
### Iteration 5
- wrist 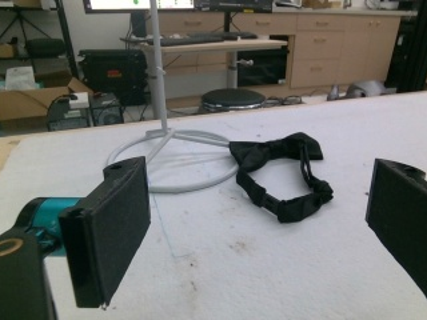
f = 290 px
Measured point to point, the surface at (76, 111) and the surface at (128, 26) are 1.81 meters apart.
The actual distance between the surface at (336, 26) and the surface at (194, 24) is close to 1.49 meters.

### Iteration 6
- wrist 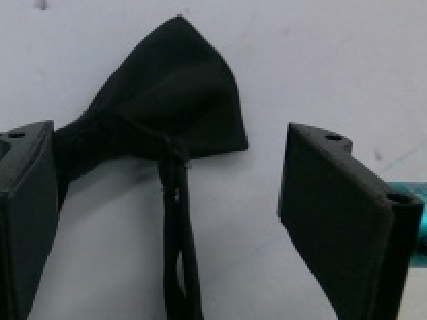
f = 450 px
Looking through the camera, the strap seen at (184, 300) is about 0.13 meters away.

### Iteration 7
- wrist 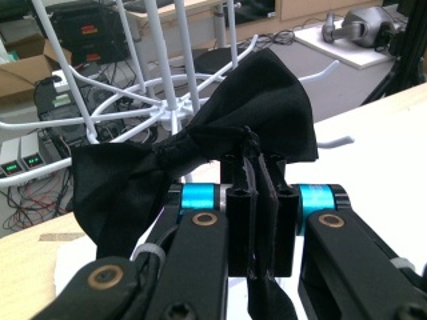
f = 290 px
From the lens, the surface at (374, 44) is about 2.11 meters away.
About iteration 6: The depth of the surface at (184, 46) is 0.14 meters.
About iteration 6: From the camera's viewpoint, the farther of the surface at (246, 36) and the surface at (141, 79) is the surface at (246, 36).
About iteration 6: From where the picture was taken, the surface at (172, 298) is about 0.13 meters away.
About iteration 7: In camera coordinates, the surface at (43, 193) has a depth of 1.37 meters.
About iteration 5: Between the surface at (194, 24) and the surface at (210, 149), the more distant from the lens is the surface at (194, 24).
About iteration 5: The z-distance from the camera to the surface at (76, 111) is 1.42 meters.
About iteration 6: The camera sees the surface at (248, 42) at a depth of 0.16 meters.
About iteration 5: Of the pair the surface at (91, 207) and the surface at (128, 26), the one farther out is the surface at (128, 26).
